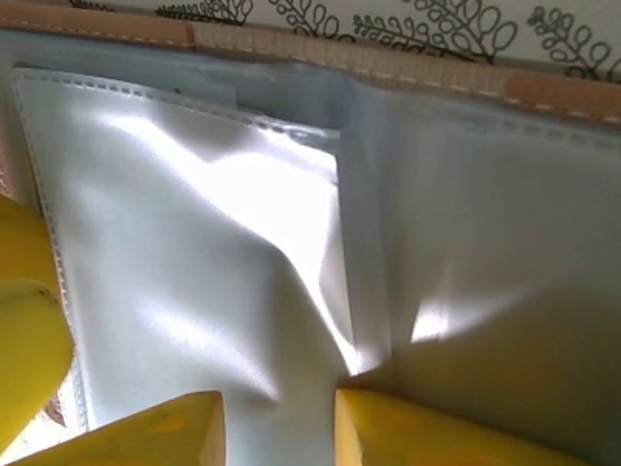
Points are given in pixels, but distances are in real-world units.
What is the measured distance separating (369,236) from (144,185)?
0.040 metres

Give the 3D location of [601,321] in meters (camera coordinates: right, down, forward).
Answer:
(0.031, 0.009, 0.066)

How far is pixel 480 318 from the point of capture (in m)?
0.074

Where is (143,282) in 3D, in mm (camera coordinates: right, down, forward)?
(-30, 9, 106)

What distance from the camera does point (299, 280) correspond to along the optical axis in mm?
86

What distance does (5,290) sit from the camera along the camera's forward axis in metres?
0.081

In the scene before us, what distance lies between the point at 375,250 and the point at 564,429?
0.100 feet

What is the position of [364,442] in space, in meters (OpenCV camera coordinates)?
(0.006, 0.025, 0.076)

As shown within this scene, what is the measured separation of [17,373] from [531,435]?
0.221ft

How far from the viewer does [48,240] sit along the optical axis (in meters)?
0.114

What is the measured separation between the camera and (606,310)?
65 millimetres

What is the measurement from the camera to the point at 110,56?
0.090 meters

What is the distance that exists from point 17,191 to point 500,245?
97mm

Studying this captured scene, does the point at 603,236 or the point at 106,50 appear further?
the point at 106,50

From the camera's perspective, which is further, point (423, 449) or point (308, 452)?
point (308, 452)

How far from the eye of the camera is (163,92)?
85 millimetres

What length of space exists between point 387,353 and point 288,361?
1.7 cm

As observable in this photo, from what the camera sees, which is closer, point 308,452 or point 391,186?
point 391,186

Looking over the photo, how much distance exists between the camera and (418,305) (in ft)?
0.257

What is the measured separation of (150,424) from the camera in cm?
7.9
